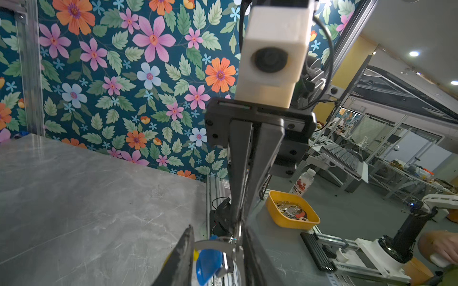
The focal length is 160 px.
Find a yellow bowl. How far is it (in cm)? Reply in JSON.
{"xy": [277, 196], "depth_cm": 81.9}
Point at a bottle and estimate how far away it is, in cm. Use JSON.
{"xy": [304, 182], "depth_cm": 88.4}
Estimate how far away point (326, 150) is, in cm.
60.8
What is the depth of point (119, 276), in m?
0.369
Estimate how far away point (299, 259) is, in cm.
60.2
